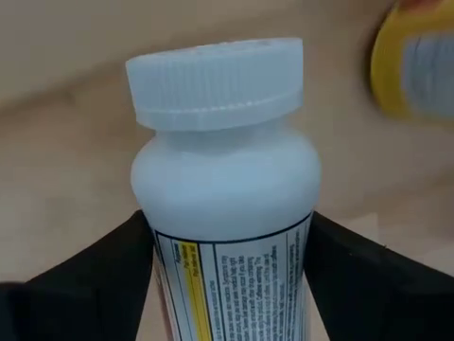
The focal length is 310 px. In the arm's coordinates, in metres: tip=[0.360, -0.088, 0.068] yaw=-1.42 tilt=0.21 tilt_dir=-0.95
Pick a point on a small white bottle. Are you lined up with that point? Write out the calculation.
Small white bottle: pixel (227, 167)
Spot straight below the gripper: (227, 227)
Gap right in the image ≈ -0.008 m
Gap up in the image ≈ 0.029 m
Image right, in the arm's axes = (cos(yaw), sin(yaw)) = (cos(-1.42), sin(-1.42)) = (0.150, -0.989)
Image up, in the arm's axes = (-sin(yaw), cos(yaw)) = (0.989, 0.150)
Move = gap right × image right + gap up × image up = -0.008 × (0.150, -0.989) + 0.029 × (0.989, 0.150) = (0.027, 0.012) m
Goal = tip + move = (0.360, -0.088) + (0.027, 0.012) = (0.387, -0.076) m
Length of the move = √(0.027² + 0.012²) = 0.030 m
Lined up (within 0.02 m)? 0.030 ≥ 0.02, so no
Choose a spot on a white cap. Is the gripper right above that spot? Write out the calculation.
White cap: pixel (222, 85)
Spot straight below the gripper: (227, 227)
Gap right in the image ≈ -0.010 m
Gap up in the image ≈ 0.048 m
Image right, in the arm's axes = (cos(yaw), sin(yaw)) = (cos(-1.42), sin(-1.42)) = (0.150, -0.989)
Image up, in the arm's axes = (-sin(yaw), cos(yaw)) = (0.989, 0.150)
Move = gap right × image right + gap up × image up = -0.010 × (0.150, -0.989) + 0.048 × (0.989, 0.150) = (0.046, 0.017) m
Goal = tip + move = (0.360, -0.088) + (0.046, 0.017) = (0.406, -0.071) m
Length of the move = √(0.046² + 0.017²) = 0.049 m
Lined up (within 0.02 m)? 0.049 ≥ 0.02, so no
